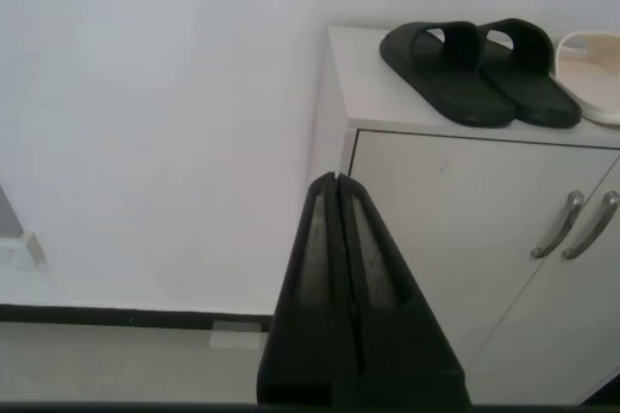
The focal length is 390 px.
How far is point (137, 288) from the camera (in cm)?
66.0
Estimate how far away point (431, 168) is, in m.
0.264
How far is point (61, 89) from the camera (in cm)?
44.3
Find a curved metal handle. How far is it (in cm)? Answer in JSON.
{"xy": [574, 204], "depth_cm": 28.7}
